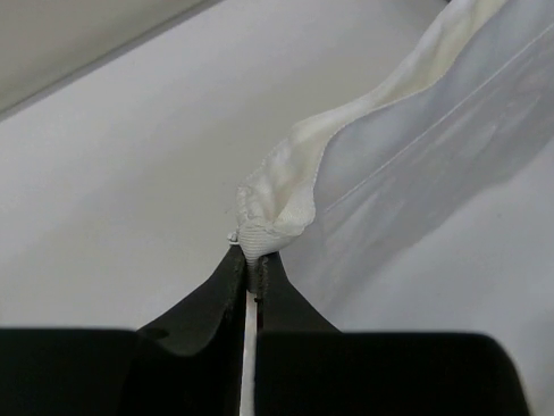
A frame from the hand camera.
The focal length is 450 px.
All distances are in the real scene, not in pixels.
distance the spot at pixel (x=160, y=100) and the spot at pixel (x=521, y=216)
Tell me briefly.
=> Just about 491mm.
How far does the camera sit from the spot at pixel (x=97, y=34)? Tell me briefly.
=> The spot at pixel (x=97, y=34) sits about 610mm away.
Is the spot at pixel (x=377, y=27) located more distant from the camera compared to the spot at pixel (x=6, y=186)?
=> Yes
